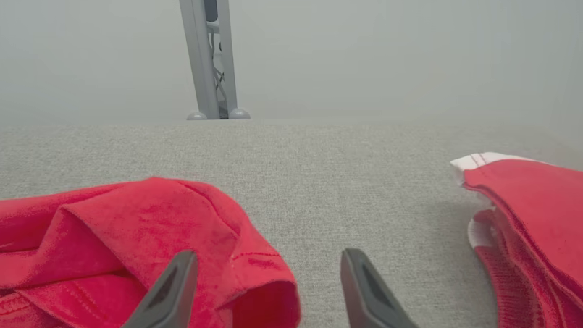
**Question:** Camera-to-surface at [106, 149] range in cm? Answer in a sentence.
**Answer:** Its depth is about 31.2 centimeters.

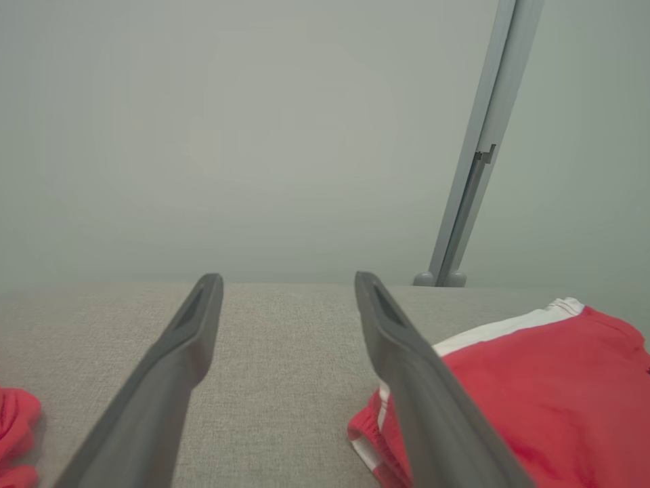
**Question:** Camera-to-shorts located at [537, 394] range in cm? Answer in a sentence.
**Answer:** Its depth is about 22.6 centimeters.

